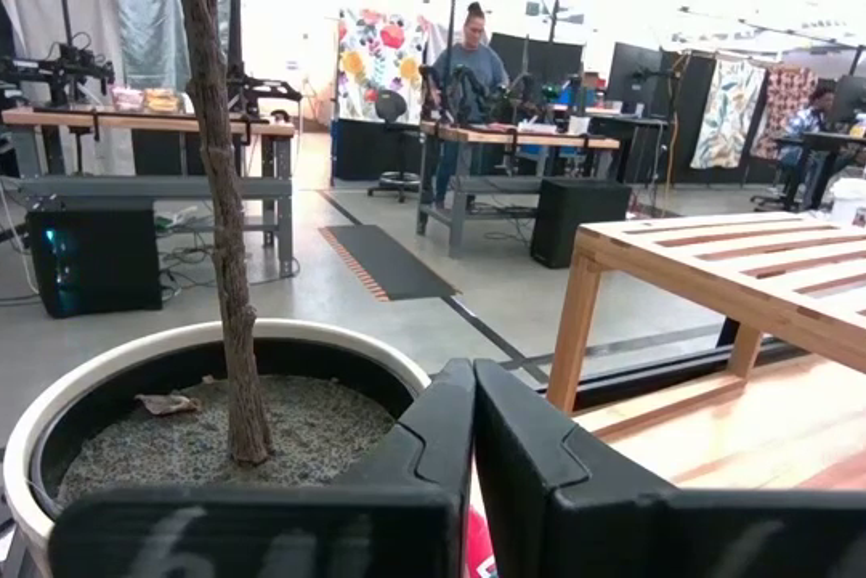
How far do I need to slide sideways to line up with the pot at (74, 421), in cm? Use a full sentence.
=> The side-to-side move that centers the gripper on the pot at (74, 421) is 18.1 cm left.
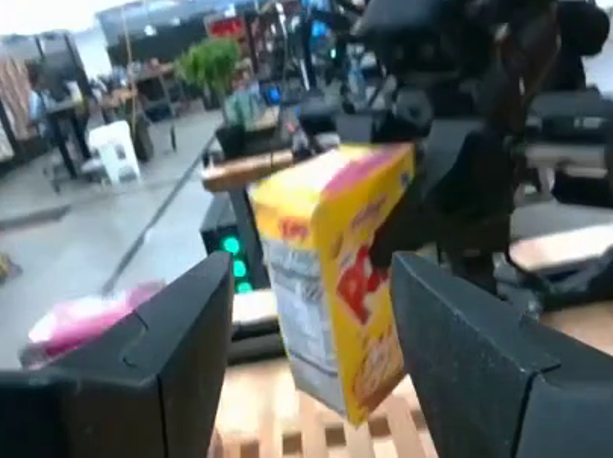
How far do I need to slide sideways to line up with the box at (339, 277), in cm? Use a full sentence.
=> The side-to-side move that centers the gripper on the box at (339, 277) is 1.8 cm right.
